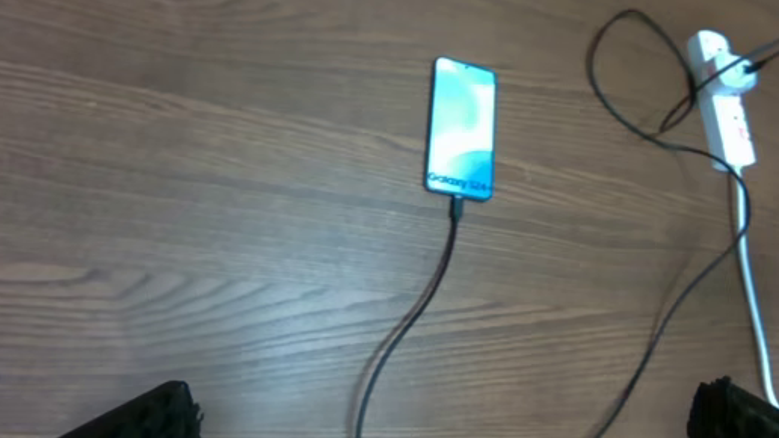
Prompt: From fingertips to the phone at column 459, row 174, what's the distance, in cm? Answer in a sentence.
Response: From the end effector fingertips to the phone it is 43.2cm.

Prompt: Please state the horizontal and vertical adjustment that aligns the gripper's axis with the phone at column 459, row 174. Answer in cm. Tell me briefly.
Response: The gripper should go 2.4cm right and 9.6cm down.

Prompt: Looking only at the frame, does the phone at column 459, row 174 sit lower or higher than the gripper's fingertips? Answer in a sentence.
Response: The phone at column 459, row 174 is higher in the frame.

